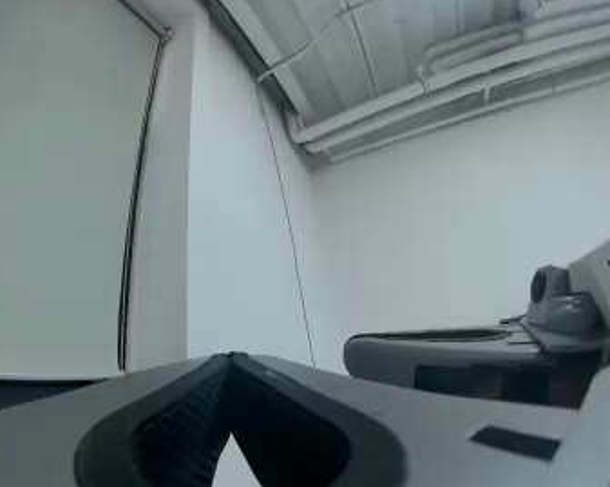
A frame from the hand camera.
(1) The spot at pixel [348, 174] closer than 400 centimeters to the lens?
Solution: Yep.
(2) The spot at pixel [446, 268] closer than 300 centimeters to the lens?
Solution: Yep.
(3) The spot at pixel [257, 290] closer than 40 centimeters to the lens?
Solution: Nope.
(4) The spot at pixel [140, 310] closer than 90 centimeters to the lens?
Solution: Yep.
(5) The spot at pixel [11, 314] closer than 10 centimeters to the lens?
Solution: Nope.
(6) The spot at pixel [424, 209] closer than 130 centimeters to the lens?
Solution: Nope.
